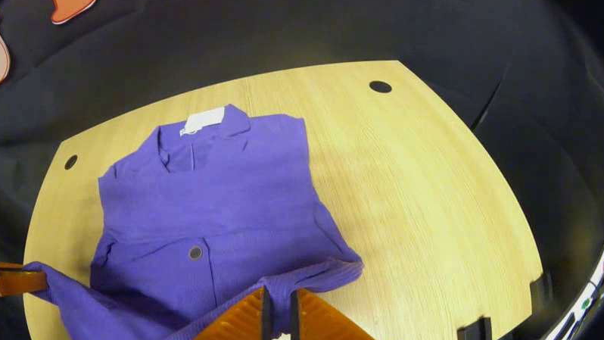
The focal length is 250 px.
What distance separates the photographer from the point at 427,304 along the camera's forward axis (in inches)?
9.54

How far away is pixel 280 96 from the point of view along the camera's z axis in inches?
20.86

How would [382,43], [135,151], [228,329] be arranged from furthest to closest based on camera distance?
[382,43] → [135,151] → [228,329]

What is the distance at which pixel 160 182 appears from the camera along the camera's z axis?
373mm

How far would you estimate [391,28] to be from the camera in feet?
1.629

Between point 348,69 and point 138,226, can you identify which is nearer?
point 138,226

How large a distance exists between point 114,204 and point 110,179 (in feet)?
0.268

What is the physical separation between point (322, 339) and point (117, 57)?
628 millimetres

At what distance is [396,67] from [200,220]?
0.673 m

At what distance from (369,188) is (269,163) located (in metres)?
0.164

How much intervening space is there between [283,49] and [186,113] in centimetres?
28.9

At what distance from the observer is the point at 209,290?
25.6cm

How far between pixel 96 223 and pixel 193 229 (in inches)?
9.18

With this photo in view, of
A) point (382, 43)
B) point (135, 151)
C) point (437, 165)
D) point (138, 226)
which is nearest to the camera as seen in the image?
point (138, 226)

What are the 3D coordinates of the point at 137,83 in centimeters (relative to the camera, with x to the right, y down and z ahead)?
(-39.5, -25.7, 47.1)

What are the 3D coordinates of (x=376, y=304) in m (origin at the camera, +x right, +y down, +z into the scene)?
(0.099, 0.183, 0.251)

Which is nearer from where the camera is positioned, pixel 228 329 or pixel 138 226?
pixel 228 329

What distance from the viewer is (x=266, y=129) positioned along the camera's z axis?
450 mm

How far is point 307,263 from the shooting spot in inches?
11.21

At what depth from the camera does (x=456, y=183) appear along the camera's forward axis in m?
0.360

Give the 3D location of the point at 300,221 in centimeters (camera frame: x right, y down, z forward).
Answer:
(-0.2, 7.8, 32.1)

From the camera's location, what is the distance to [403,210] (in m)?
0.334
